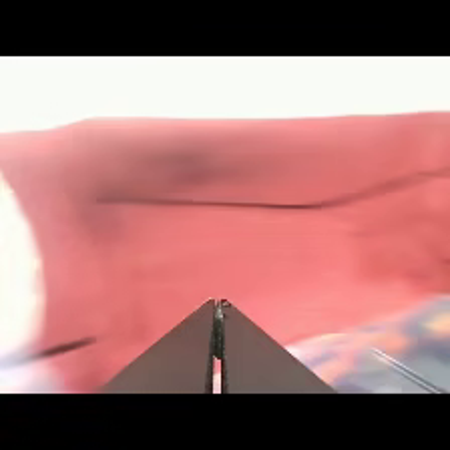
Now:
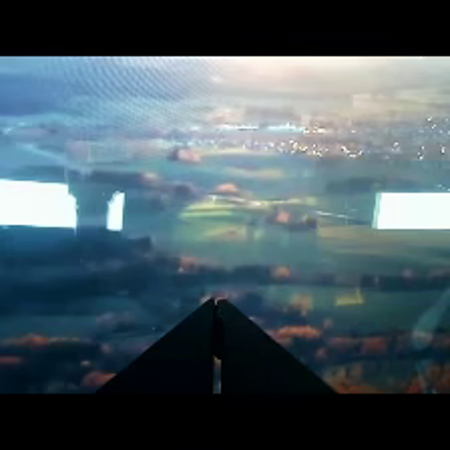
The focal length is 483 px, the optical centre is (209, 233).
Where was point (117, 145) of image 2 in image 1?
out of view
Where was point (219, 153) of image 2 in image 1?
out of view
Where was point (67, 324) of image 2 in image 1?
out of view
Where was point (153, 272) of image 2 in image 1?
out of view
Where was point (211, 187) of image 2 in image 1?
out of view
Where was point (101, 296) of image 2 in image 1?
out of view
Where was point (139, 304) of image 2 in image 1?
out of view
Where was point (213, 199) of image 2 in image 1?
out of view
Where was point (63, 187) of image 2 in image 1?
out of view
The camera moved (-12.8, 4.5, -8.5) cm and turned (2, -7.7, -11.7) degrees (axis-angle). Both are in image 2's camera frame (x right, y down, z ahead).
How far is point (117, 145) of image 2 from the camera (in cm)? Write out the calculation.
Same point in image 1: out of view, so can't triangulate
Depth by eye ≈ 39.4 cm
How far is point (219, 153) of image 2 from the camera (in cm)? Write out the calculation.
Same point in image 1: out of view, so can't triangulate
Depth by eye ≈ 41.2 cm
